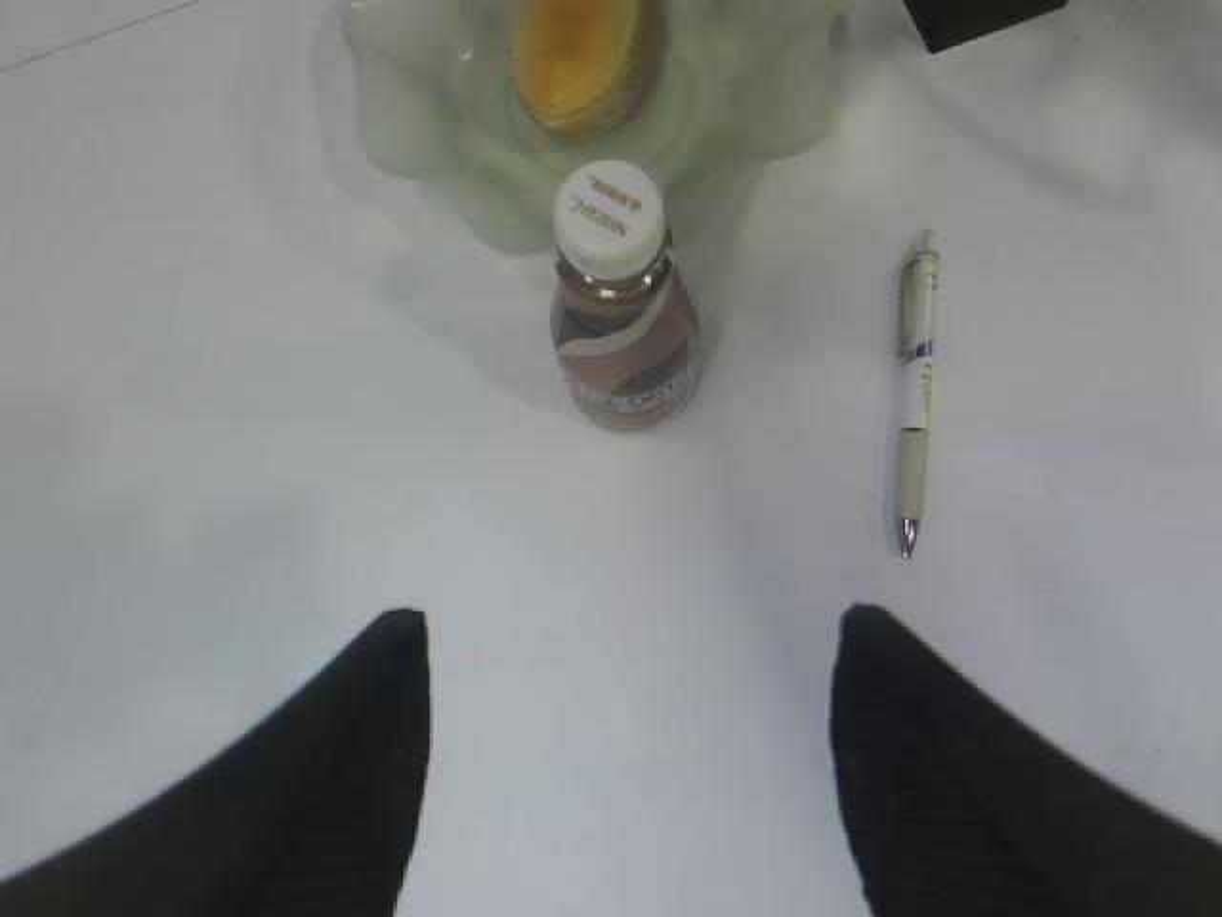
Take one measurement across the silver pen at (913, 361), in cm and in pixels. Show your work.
Physical size ≈ 14.8 cm
Edge pixels: (903, 556), (921, 236)
Apparent size = √((921 − 903)² + (556 − 236)²) = 321 px
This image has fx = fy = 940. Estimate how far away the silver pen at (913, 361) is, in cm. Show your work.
Depth = focal length × physical size ÷ apparent size = 940 × 14.8 ÷ 321 = 43.3 cm
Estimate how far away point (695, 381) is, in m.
0.393
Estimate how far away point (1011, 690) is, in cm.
38.2
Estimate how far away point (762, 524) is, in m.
0.404
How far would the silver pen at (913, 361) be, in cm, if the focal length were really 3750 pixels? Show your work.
Depth = focal length × physical size ÷ apparent size = 3750 × 14.8 ÷ 321 = 172.9 cm
